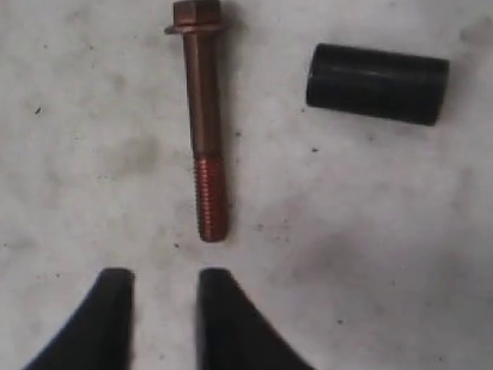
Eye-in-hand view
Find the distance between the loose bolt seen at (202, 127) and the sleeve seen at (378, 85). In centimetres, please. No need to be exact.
Around 5 cm.
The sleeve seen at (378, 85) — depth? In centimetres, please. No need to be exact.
The depth is 15 cm.
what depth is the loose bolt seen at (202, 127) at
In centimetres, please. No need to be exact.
About 17 cm from the camera.
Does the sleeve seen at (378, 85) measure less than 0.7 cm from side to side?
no
